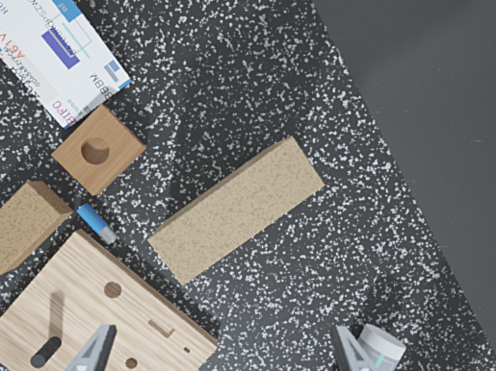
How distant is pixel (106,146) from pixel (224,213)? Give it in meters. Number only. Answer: 0.17
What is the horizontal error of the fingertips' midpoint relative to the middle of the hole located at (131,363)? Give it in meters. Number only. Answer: 0.18
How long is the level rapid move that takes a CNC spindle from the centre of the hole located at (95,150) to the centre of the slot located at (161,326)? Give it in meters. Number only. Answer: 0.21
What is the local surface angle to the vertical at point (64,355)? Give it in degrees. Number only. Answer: 90
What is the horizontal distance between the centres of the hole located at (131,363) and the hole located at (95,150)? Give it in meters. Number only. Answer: 0.24
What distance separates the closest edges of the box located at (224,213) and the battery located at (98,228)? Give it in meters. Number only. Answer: 0.05
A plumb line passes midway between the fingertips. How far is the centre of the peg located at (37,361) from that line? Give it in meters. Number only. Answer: 0.22
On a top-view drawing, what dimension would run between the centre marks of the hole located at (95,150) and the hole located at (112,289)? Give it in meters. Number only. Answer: 0.15
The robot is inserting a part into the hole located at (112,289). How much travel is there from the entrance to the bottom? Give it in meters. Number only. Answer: 0.01
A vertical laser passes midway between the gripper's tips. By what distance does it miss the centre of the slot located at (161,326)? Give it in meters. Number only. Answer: 0.13
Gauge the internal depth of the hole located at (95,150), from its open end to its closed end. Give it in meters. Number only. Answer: 0.01
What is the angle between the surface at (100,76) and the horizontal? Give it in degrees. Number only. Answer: 19
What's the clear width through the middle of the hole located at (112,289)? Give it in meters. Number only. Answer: 0.02
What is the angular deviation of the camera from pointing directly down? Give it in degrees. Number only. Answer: 7
